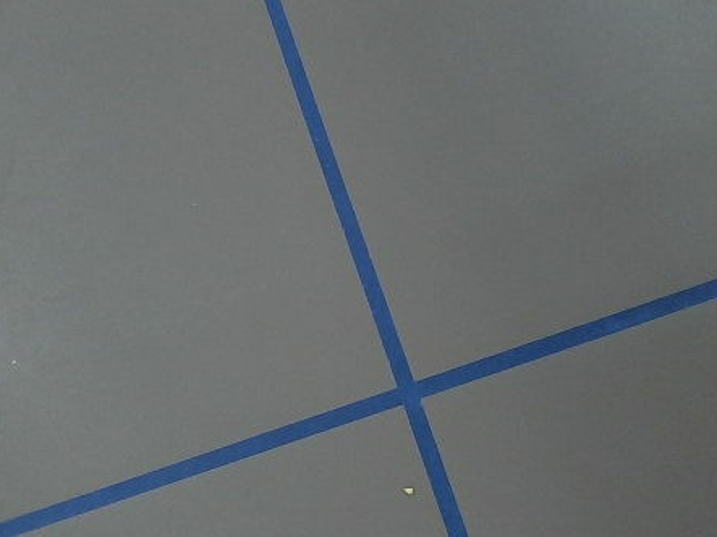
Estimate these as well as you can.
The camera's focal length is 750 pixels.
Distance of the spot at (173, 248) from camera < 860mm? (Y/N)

Y

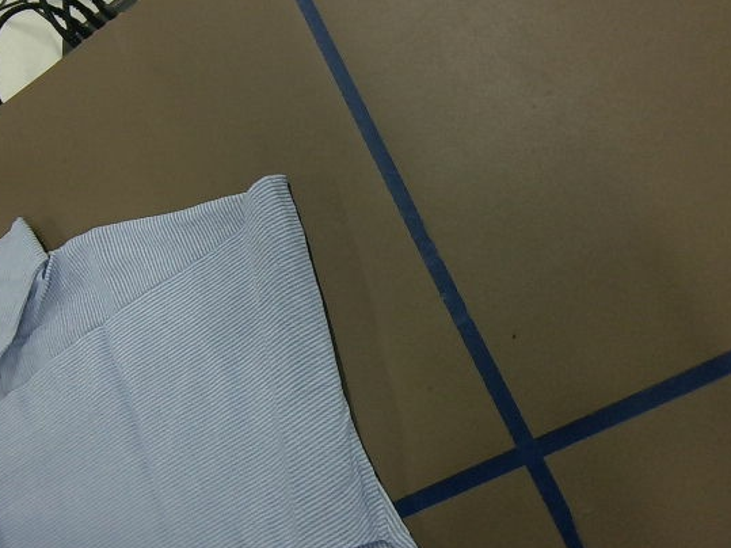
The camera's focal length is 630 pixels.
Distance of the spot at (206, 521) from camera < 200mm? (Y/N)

N

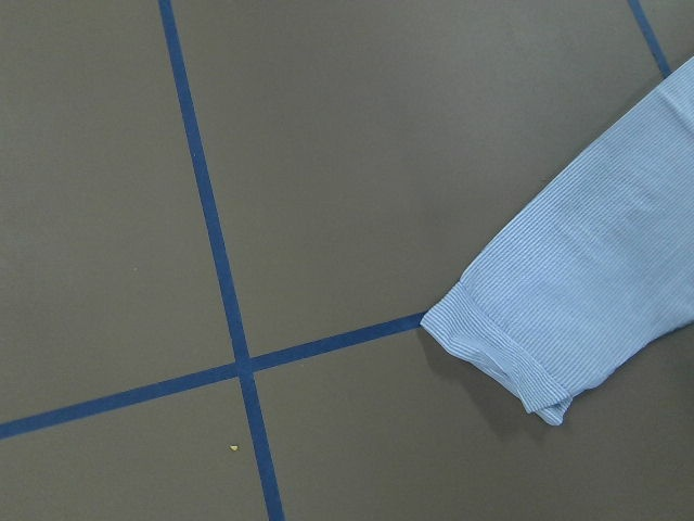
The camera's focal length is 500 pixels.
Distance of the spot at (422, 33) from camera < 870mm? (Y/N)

Y

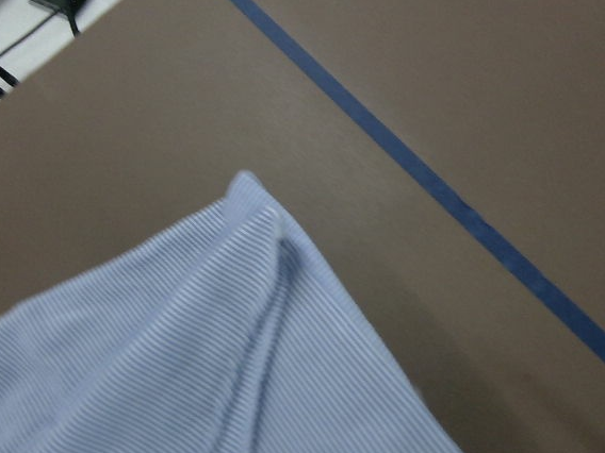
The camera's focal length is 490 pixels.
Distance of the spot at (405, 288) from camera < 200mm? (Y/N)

N

